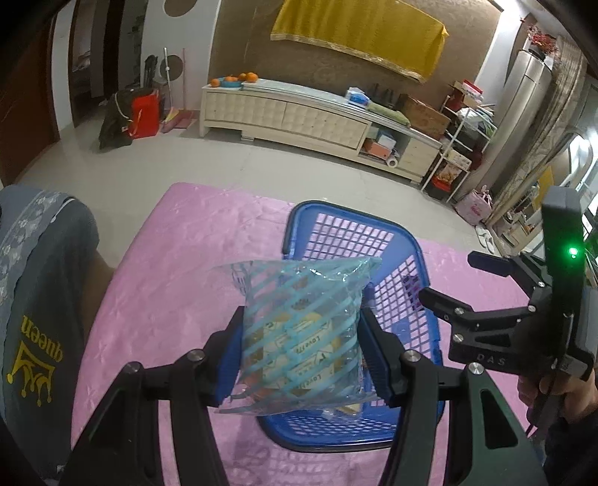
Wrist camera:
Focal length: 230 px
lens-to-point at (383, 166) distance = 1.47 metres
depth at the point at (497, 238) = 1.46 metres
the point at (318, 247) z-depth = 0.32 metres
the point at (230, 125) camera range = 1.27 metres
